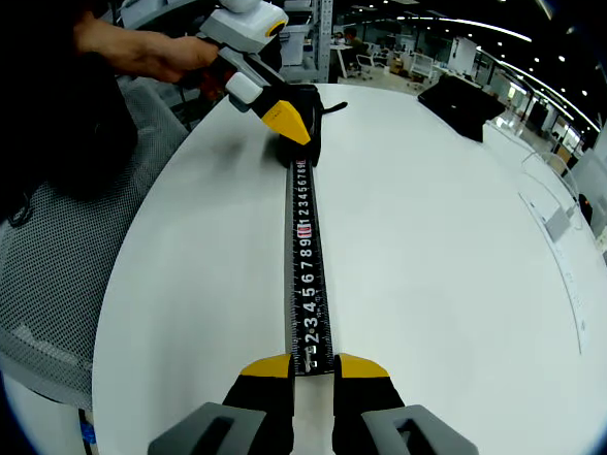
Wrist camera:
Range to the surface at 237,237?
17.9 centimeters

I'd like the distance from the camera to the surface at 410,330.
12.8 centimeters

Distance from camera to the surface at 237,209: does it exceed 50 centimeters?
no

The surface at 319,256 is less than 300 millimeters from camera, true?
yes

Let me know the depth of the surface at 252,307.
14.1 centimeters

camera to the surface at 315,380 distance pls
11.0 centimeters

